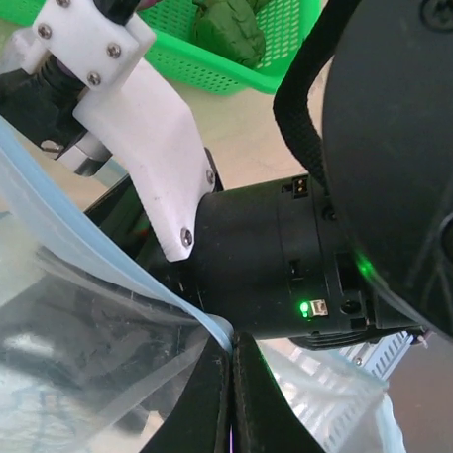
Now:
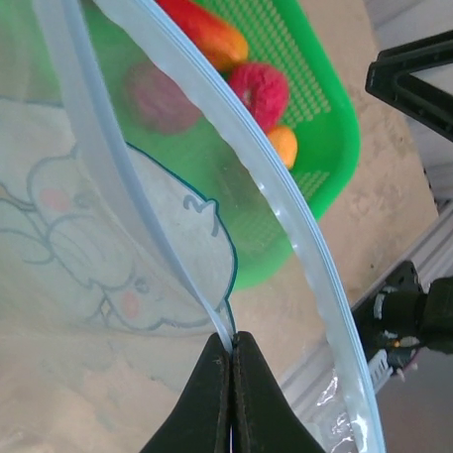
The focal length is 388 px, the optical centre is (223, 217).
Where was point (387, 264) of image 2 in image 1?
hidden
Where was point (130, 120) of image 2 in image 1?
hidden
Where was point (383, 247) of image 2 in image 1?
hidden
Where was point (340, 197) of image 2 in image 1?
hidden
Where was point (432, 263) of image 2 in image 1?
hidden
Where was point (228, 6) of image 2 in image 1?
out of view
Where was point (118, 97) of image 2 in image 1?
hidden
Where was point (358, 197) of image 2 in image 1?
hidden
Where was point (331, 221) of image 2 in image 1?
hidden
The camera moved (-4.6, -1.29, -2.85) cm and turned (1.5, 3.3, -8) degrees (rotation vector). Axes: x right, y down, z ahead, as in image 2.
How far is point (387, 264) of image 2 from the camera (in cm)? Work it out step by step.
Same point in image 1: hidden, so can't triangulate
Depth by eye ~ 59.1 cm
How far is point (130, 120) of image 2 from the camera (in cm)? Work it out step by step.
Same point in image 1: hidden, so can't triangulate
Depth by eye ~ 36.0 cm
